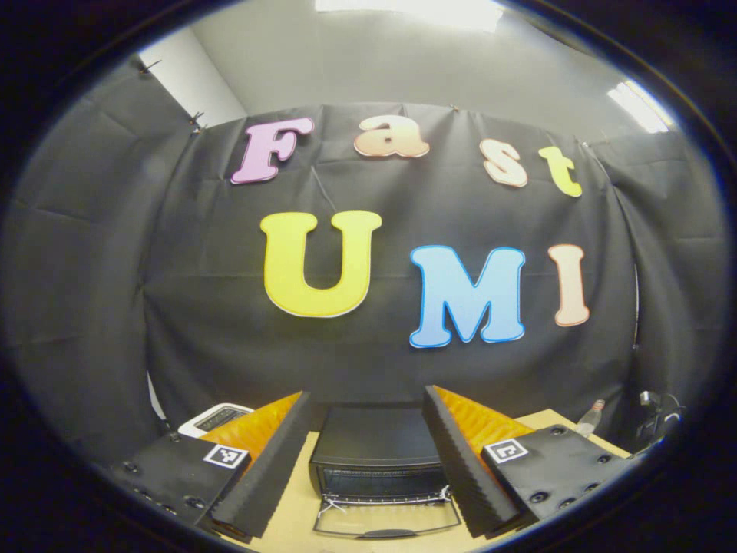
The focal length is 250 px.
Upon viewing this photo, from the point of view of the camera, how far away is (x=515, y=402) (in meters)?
0.607

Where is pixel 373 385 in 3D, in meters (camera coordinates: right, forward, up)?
(0.016, 0.616, -0.340)

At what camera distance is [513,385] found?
60.6 cm

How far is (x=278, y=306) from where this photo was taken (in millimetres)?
640

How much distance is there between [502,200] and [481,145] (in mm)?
284

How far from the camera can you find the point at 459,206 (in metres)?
0.701

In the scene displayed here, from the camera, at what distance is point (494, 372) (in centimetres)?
61.0

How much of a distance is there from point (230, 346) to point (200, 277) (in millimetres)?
265

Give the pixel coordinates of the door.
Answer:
(387, 518)

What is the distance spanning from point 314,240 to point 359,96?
210.0 cm

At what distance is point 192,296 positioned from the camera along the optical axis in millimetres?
634

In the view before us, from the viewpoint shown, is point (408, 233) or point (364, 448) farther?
point (408, 233)

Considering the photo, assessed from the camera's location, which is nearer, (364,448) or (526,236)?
(364,448)

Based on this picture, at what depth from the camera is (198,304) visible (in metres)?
0.632

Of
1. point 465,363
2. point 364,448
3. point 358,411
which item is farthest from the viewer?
point 465,363

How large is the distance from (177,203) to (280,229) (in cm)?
50.3

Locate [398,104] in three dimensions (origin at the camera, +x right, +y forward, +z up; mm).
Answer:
(131, 789, 820)

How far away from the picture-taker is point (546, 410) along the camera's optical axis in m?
0.590
